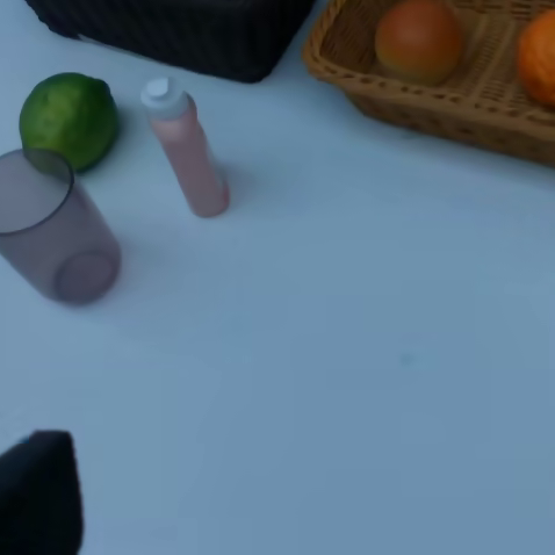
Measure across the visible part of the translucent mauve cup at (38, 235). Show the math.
True span ≈ 6.4 cm
Edges: (12, 264), (82, 190)
Span in pixels = √((82 − 12)² + (264 − 190)²) = 102 px
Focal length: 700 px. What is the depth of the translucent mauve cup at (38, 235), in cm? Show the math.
Depth = focal length × true span ÷ span in pixels = 700 × 6.4 ÷ 102 = 43.9 cm
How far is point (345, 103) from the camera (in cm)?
57.4
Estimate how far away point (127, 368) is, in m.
0.461
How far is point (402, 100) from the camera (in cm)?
47.8
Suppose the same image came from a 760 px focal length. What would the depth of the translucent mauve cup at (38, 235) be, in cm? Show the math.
Depth = focal length × true span ÷ span in pixels = 760 × 6.4 ÷ 102 = 47.7 cm
